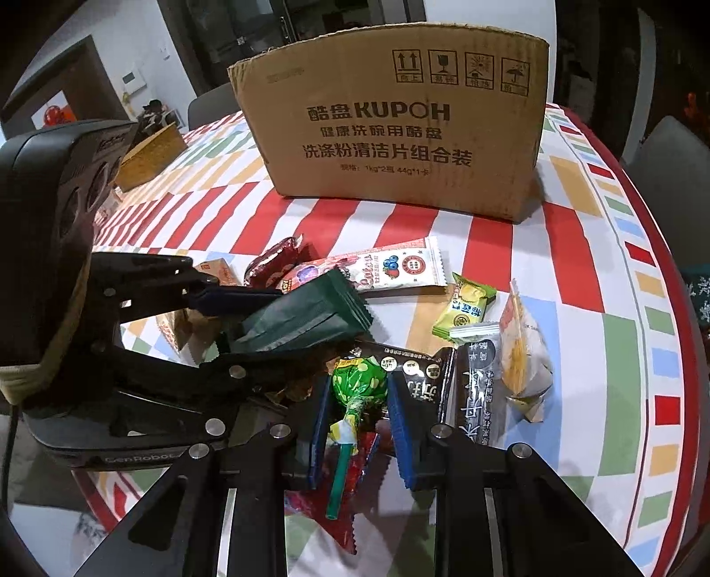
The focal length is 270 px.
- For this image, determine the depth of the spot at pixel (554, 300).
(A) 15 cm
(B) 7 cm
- (A) 15 cm
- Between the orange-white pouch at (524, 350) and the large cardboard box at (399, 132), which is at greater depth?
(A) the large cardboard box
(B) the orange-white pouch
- (A) the large cardboard box
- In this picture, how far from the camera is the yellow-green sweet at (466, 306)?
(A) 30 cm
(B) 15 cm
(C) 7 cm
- (B) 15 cm
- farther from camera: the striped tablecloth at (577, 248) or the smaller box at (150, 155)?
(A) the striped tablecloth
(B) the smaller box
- (B) the smaller box
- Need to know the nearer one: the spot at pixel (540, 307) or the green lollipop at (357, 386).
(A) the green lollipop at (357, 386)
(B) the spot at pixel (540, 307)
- (A) the green lollipop at (357, 386)
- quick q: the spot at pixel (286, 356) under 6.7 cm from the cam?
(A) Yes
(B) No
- (B) No
